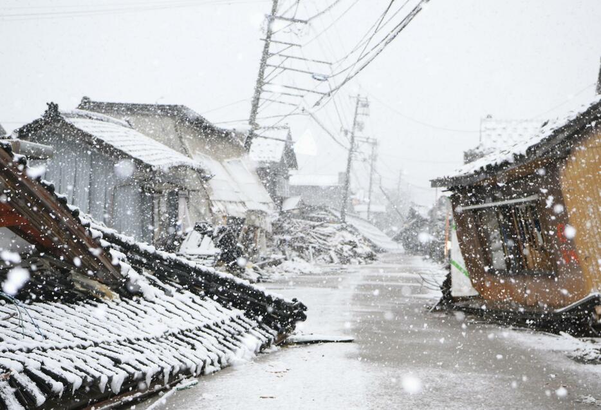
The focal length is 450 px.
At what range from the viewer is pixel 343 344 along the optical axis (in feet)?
24.6

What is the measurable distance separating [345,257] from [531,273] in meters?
23.5

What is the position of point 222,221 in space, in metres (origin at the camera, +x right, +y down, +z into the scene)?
(-3.57, 0.75, 20.75)

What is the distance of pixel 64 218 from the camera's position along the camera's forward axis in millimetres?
4512

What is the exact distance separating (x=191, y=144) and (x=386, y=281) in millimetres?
11358

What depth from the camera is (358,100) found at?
152 ft

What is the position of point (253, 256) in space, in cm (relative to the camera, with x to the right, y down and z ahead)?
(-232, 251, 2231)

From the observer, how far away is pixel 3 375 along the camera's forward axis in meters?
3.11

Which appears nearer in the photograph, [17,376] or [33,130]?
[17,376]

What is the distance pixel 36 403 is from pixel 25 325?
3.79 ft

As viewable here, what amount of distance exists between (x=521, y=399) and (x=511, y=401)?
0.15m

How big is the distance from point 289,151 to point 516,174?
30029 millimetres

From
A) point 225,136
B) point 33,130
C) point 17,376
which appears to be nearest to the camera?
point 17,376

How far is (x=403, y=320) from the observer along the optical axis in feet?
32.9

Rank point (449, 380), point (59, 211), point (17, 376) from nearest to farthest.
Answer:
1. point (17, 376)
2. point (59, 211)
3. point (449, 380)

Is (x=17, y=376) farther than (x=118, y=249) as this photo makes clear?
No

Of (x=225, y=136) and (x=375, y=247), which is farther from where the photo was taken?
(x=375, y=247)

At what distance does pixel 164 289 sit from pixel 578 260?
283 inches

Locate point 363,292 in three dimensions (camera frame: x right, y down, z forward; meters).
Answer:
(2.15, 2.99, 15.59)

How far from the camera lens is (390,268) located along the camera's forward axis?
93.7 ft

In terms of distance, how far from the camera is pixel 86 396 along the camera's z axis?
379 centimetres

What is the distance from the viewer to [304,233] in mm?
33312

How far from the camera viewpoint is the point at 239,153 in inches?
1126
